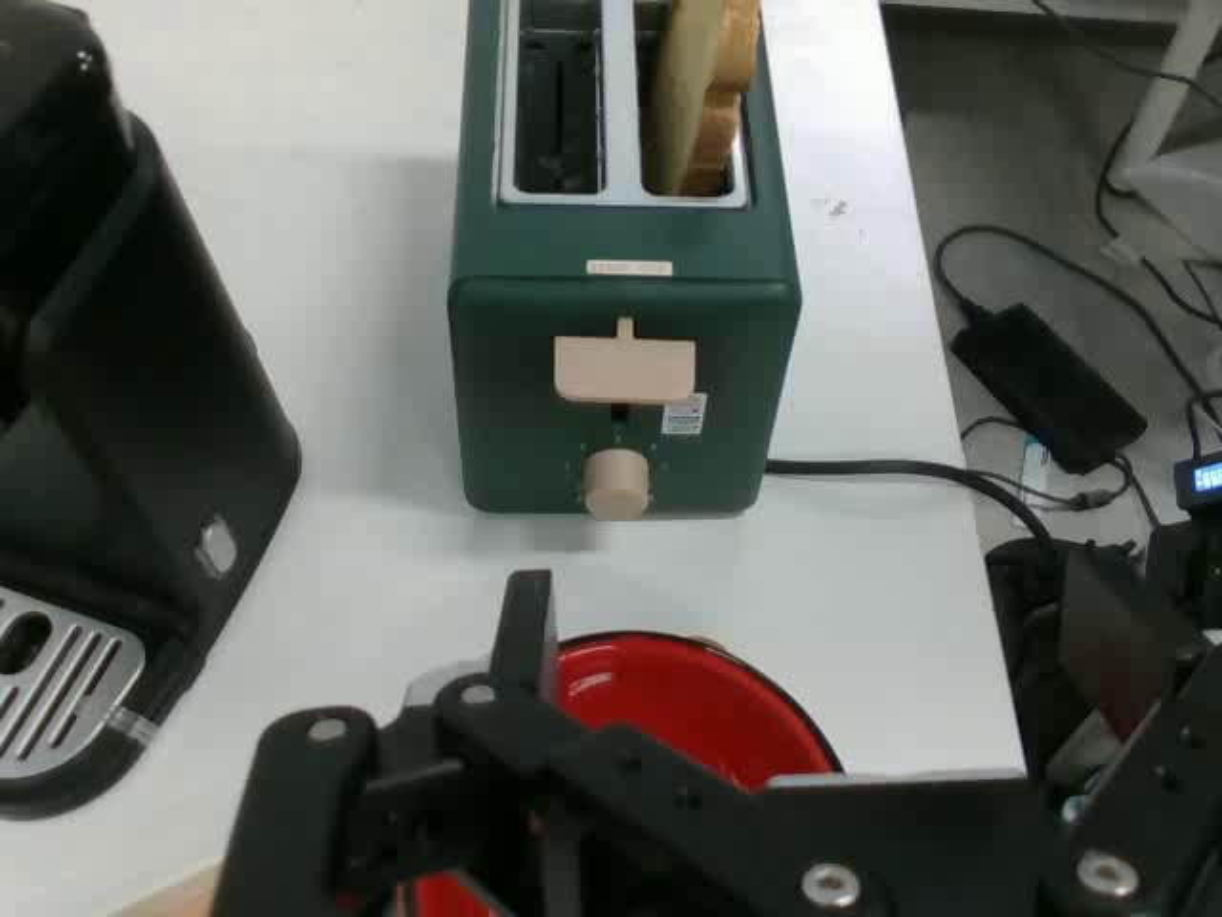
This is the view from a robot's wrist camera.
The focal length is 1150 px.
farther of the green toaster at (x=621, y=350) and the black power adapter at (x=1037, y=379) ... the black power adapter
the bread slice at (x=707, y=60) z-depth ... 0.429 m
